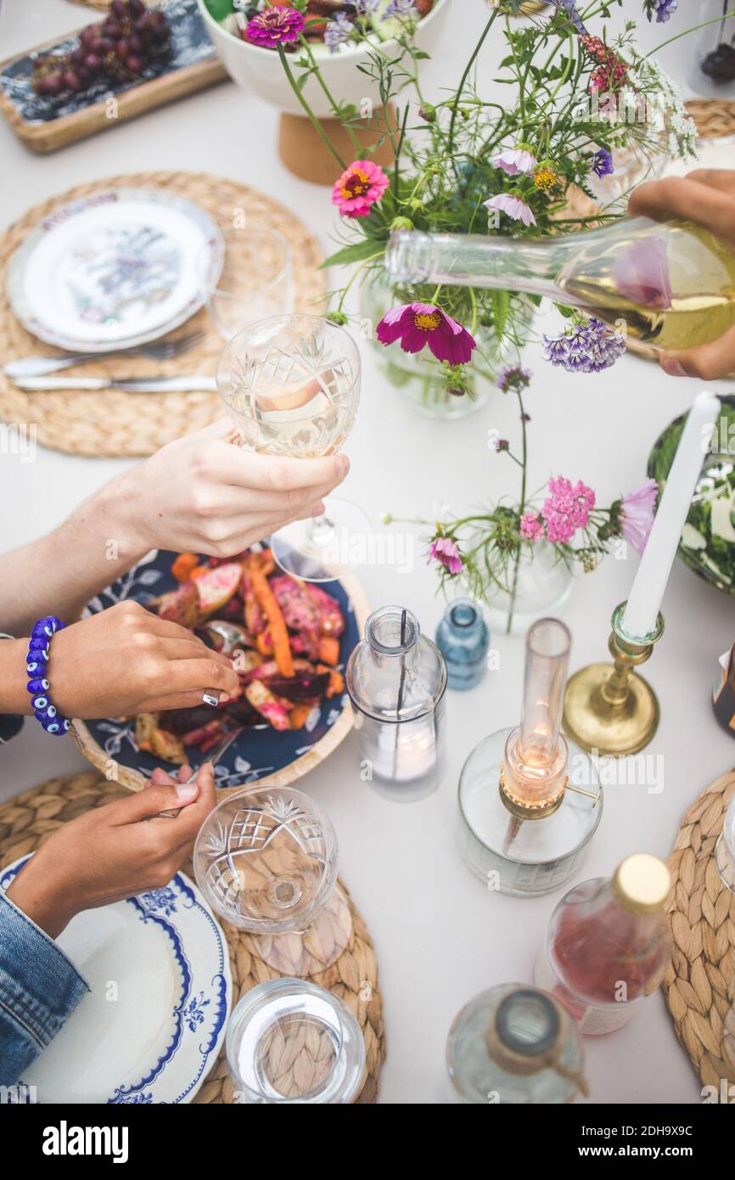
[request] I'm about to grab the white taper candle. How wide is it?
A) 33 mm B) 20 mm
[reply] B)
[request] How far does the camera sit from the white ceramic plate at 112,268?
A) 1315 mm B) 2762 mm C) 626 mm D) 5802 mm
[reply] A)
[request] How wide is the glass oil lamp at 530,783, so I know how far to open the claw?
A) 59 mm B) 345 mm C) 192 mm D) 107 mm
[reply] D)
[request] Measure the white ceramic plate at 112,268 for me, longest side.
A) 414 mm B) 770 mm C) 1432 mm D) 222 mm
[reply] D)
